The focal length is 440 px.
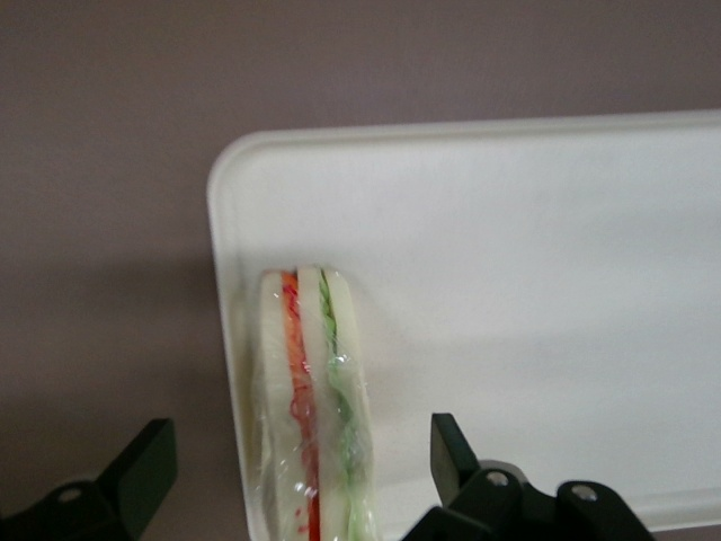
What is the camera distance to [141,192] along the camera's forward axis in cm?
24.4

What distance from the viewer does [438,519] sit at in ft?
0.28

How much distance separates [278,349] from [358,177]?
106 mm

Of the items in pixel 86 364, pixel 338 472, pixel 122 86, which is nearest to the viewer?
pixel 338 472

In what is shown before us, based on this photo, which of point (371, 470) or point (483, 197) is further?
point (483, 197)

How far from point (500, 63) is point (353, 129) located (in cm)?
9.2

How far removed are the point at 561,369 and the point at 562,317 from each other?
34 mm

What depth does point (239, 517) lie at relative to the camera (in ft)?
0.92

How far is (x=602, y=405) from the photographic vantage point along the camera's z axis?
28.2 centimetres

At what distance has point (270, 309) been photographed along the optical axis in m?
0.23

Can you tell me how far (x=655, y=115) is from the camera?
255mm

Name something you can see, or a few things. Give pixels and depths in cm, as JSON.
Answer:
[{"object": "sandwich", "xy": [310, 406], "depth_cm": 20.2}]

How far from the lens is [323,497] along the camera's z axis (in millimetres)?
186

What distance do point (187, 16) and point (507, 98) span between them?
0.594ft

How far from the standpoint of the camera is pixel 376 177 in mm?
250

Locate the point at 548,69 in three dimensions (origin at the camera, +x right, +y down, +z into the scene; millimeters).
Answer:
(105, -118, 248)

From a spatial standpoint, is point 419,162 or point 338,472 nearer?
point 338,472

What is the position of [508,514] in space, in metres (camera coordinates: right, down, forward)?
(0.031, 0.051, 0.093)
